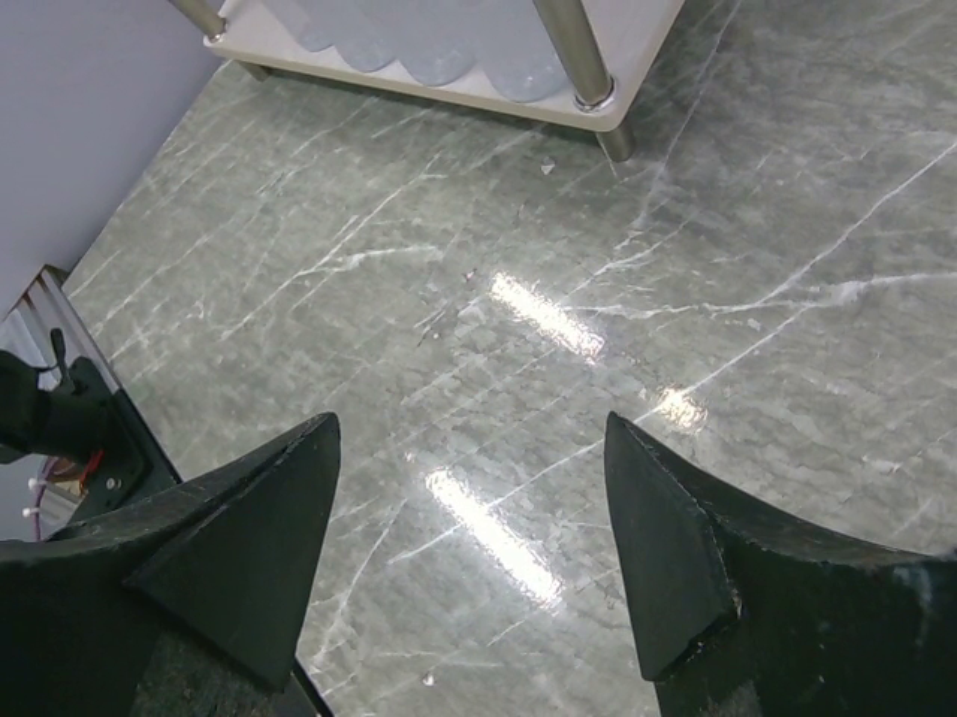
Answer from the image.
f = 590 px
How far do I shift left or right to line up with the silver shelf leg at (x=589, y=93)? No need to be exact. 0.07 metres to the right
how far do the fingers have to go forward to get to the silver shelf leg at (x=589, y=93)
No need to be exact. 0.29 metres
